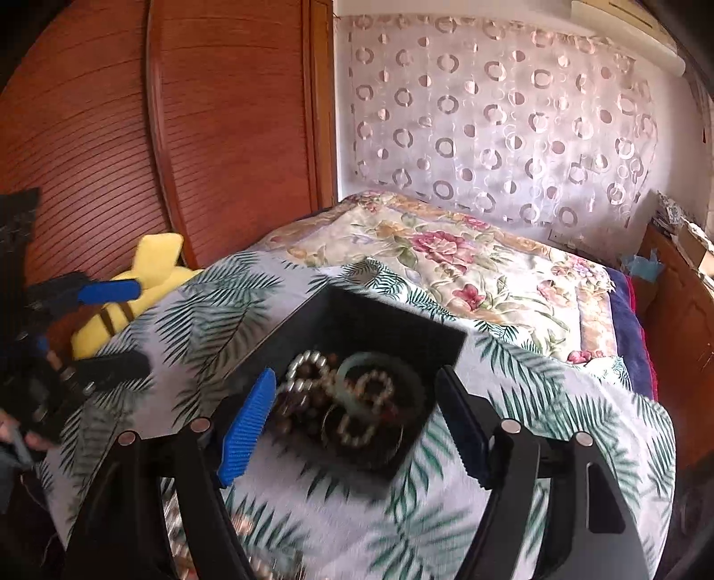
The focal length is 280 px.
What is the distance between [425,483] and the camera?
0.516 feet

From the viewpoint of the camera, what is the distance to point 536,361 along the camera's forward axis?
23.0cm

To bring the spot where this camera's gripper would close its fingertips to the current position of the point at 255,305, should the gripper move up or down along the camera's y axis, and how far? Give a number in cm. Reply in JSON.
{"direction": "up", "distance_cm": 3.1}

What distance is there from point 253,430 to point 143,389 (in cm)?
23.2

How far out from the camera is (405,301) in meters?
0.70

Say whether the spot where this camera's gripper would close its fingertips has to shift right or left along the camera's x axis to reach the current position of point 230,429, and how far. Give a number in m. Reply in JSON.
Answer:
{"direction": "left", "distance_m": 0.040}

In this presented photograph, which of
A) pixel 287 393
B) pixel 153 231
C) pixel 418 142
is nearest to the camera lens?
pixel 287 393

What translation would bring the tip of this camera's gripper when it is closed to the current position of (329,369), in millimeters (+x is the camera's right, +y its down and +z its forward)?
(-22, 19, 90)

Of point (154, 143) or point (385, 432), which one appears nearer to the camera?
point (385, 432)

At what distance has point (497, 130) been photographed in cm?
137.3

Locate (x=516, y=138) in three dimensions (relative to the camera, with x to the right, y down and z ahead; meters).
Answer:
(1.049, -1.057, 1.333)

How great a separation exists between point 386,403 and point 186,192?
0.89m

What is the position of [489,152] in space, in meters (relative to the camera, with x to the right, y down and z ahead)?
(0.900, -0.999, 1.496)

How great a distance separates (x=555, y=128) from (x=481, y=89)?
1.779ft

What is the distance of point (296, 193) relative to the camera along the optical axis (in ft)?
3.89

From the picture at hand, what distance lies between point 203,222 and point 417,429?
0.95 metres

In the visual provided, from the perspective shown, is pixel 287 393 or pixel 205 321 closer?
pixel 287 393

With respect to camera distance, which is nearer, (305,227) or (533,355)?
(533,355)

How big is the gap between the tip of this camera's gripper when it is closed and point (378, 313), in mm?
101

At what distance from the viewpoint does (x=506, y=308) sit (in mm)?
718

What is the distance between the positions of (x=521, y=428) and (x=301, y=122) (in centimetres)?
129.8

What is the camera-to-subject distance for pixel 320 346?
0.809 ft

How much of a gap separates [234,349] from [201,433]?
0.21 metres

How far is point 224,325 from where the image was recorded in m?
0.29

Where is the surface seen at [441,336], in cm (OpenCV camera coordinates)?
(6.5, 2.7, 20.0)

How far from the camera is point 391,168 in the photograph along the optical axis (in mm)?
1951

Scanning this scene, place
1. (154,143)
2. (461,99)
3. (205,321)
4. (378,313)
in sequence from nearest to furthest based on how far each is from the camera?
(378,313)
(205,321)
(154,143)
(461,99)
